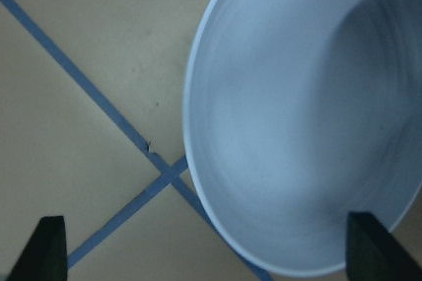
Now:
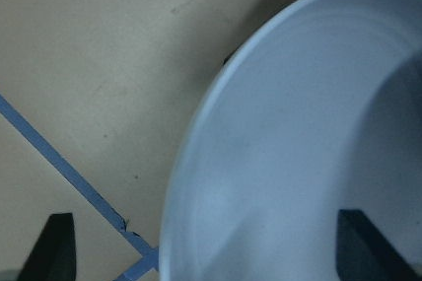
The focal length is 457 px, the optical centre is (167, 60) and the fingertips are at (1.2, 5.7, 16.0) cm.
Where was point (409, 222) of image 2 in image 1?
[374, 127]
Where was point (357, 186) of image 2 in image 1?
[328, 97]
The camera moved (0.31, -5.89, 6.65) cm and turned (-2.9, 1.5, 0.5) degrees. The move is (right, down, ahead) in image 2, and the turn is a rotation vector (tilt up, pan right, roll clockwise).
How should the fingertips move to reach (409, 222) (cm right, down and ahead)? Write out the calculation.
Same point in image 1: (374, 127)
Lens distortion: small
Corrected for the turn = (374, 127) rotated by (2.9, -1.5, -0.5) degrees = (359, 101)
Parallax in y = 101 - 222 = -121 px
Pixels from centre = 101 - 60 = 41 px
Depth = (focal length * move down - pixels from centre * move ahead) / parallax = (457 * (-5.89) - 41 * 6.65) / (-121) = (-2691.73 - 272.65) / (-121) = -2964.38 / (-121) = 24.5 cm
Right of the camera = (x - centre x) * depth / focal length = (409 - 167) * 24.5 / 457 = 13.0 cm
Down from the camera = (y - centre y) * depth / focal length = (222 - 60) * 24.5 / 457 = 8.7 cm
Offset = (right, down, depth) - fingertips = (13.0, 8.7, 24.5) - (1.2, 5.7, 16.0) = (11.8, 3.0, 8.5) cm
Between the fingers? no
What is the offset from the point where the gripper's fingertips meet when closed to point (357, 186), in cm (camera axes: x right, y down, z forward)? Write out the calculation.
Same point in image 1: (328, 97)
Lens distortion: small
Corrected for the turn = (328, 97) rotated by (2.9, -1.5, -0.5) degrees = (314, 72)
Parallax in y = 72 - 186 = -114 px
Pixels from centre = 72 - 60 = 12 px
Depth = (focal length * move down - pixels from centre * move ahead) / parallax = (457 * (-5.89) - 12 * 6.65) / (-114) = (-2691.73 - 79.8) / (-114) = -2771.53 / (-114) = 24.3 cm
Right of the camera = (x - centre x) * depth / focal length = (357 - 167) * 24.3 / 457 = 10.1 cm
Down from the camera = (y - centre y) * depth / focal length = (186 - 60) * 24.3 / 457 = 6.7 cm
Offset = (right, down, depth) - fingertips = (10.1, 6.7, 24.3) - (1.2, 5.7, 16.0) = (8.9, 1.0, 8.3) cm
Between the fingers? no
